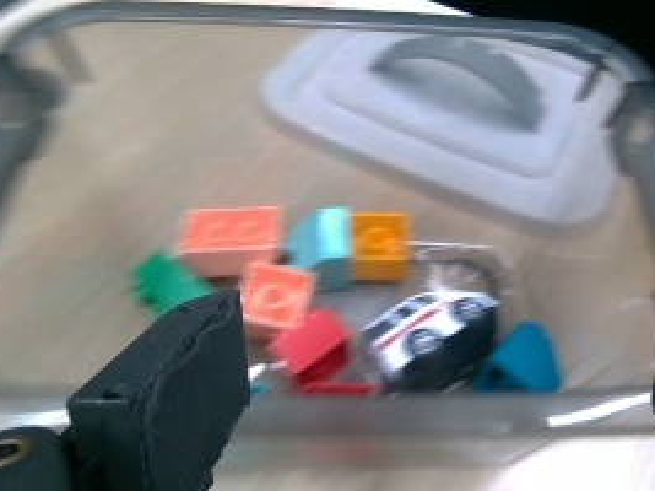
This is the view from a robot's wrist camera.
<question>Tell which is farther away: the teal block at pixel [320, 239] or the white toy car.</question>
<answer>teal block</answer>
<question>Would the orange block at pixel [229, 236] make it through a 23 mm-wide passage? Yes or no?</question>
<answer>no</answer>
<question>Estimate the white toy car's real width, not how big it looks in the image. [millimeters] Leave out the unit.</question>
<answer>61</answer>
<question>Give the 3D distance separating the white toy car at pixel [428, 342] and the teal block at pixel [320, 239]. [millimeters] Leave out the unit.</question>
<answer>79</answer>
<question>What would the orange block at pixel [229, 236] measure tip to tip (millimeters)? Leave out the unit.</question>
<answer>51</answer>
